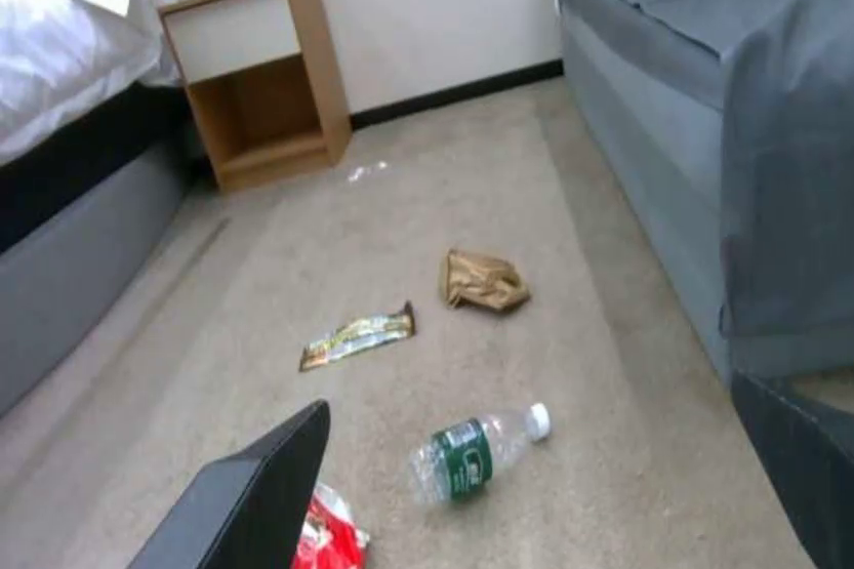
how long is the thing, the bottle
Roughly is fine.
Answer: Approximately 18 centimetres
Let me know the depth of the red bag. Roughly is fine.
Answer: Approximately 52 centimetres
What is the depth value of the bottle? Roughly is fine.
Answer: Approximately 57 centimetres
